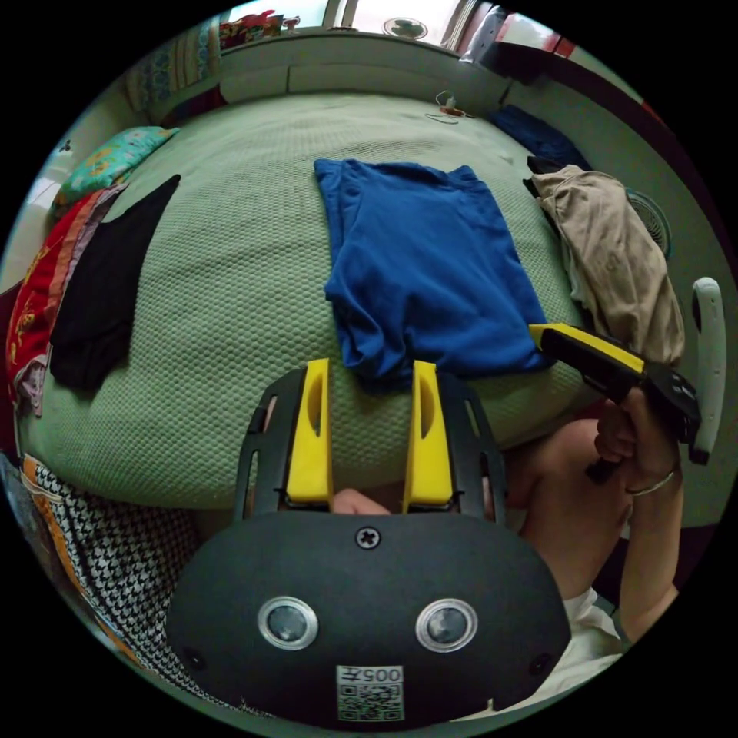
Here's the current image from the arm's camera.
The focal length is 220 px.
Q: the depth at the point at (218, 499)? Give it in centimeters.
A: roughly 20 centimeters
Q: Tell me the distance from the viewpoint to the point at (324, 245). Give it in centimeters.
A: roughly 24 centimeters
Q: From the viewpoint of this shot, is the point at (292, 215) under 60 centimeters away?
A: yes
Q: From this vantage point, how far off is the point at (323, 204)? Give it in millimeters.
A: roughly 256 millimeters
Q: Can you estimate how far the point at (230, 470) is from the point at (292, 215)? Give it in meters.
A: roughly 0.34 meters
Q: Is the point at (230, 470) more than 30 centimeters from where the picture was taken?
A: no
